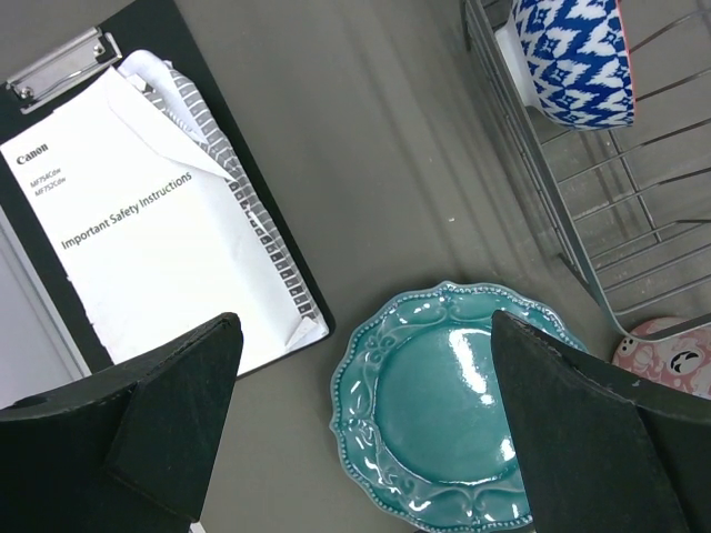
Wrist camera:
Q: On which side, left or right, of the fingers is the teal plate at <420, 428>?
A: Right.
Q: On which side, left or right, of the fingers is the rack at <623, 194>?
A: Right.
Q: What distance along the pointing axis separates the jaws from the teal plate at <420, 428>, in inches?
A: Around 1.8 in.
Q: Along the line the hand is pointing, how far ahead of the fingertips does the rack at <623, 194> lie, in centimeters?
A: Around 17.5 cm.
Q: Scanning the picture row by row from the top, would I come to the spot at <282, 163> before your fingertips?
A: Yes.
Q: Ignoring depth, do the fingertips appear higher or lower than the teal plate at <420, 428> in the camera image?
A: Higher.
